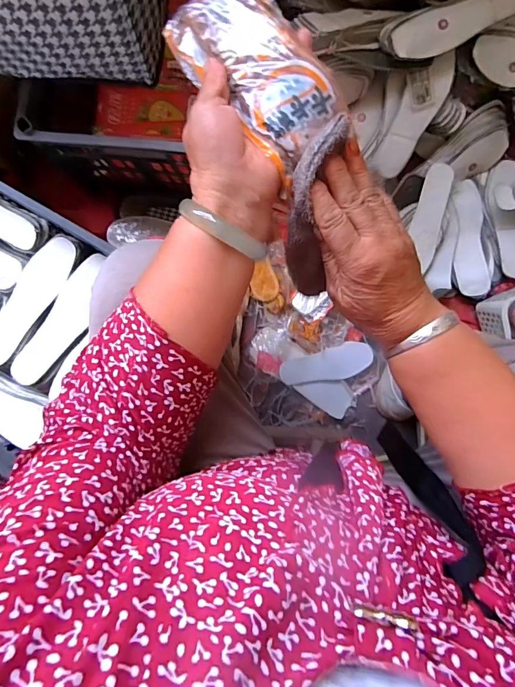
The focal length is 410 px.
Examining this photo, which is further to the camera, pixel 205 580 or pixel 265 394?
pixel 265 394

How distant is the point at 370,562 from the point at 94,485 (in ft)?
0.548

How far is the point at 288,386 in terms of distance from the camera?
794 mm

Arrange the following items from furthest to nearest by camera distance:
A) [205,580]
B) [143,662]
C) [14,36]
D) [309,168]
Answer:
1. [14,36]
2. [309,168]
3. [205,580]
4. [143,662]

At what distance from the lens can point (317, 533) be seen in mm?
260

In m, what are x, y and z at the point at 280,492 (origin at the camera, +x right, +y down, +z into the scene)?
(0.014, 0.096, 0.281)

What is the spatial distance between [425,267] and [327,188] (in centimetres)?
54.9

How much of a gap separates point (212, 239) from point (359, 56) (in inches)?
23.42

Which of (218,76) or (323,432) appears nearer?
(218,76)

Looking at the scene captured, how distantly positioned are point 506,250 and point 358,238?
2.043 feet

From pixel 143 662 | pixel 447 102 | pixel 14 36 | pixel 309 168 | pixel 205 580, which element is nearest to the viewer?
pixel 143 662

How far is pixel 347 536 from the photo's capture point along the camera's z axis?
267 millimetres

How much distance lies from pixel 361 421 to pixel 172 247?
624 mm

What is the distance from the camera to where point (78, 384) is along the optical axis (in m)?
0.296

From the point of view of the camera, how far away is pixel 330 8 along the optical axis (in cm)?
65.9

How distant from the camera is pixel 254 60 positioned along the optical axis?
0.923ft

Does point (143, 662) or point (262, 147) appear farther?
point (262, 147)

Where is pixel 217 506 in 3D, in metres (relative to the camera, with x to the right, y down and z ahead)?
(-0.026, 0.097, 0.258)

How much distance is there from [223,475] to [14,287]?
1.686 feet

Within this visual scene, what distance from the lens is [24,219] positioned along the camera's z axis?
594mm

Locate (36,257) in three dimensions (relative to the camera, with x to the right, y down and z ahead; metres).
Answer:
(-0.350, -0.138, 0.606)

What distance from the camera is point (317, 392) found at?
798 mm

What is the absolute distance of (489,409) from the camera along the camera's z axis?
30.7 cm
